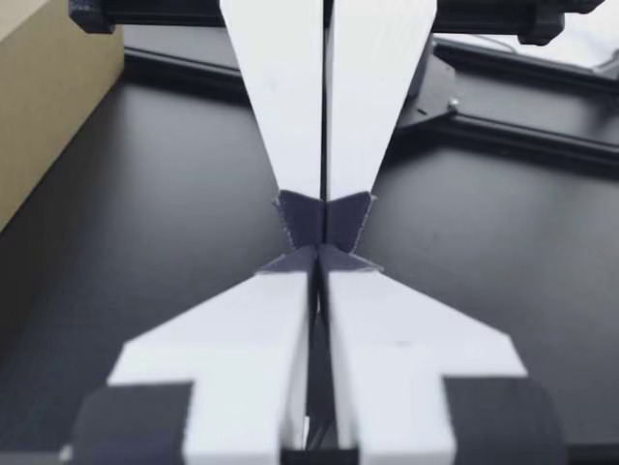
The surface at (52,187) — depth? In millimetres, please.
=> The surface at (52,187) sits about 461 mm away.
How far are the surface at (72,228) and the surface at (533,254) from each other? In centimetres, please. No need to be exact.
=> Best guess: 35 cm.
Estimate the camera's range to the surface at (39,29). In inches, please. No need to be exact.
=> The surface at (39,29) sits about 16 in away.
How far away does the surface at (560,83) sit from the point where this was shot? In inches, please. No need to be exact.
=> Roughly 28 in from the viewpoint.
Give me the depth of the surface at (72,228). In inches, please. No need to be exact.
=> I'd estimate 17 in.
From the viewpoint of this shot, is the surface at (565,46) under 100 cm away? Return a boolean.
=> True
